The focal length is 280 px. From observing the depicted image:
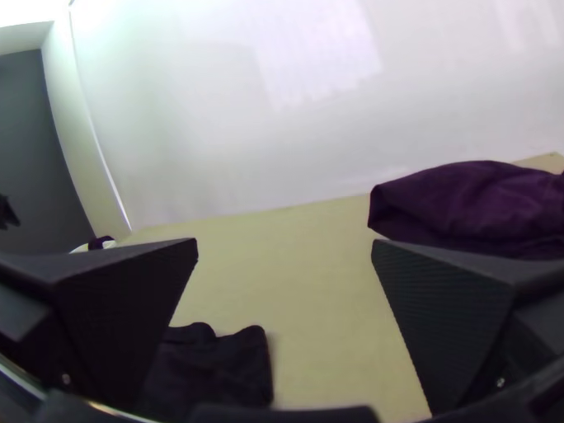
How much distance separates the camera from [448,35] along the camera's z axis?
0.445m

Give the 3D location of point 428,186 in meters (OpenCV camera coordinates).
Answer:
(0.179, -0.026, 0.314)

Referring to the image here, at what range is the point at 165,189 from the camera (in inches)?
39.98

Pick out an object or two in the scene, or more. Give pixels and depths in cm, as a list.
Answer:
- shirt [219, 369]: 25.3 cm

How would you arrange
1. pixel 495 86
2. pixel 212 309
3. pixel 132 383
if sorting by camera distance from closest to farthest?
pixel 132 383
pixel 212 309
pixel 495 86

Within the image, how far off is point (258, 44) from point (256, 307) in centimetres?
62.4

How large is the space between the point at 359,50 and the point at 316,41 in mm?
109

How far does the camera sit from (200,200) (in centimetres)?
95.0

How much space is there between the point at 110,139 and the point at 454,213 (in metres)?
1.292

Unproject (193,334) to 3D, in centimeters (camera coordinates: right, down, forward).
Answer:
(-10.9, 15.5, 31.7)

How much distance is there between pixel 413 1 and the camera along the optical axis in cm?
44.3

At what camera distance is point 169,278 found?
3.36 inches

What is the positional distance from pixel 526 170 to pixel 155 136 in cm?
104.4

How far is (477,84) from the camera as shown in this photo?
464 mm

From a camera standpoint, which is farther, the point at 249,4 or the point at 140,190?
the point at 140,190

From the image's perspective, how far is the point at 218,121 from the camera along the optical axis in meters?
0.784

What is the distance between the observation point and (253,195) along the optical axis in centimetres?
84.0

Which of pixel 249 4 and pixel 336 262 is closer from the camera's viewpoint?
pixel 336 262
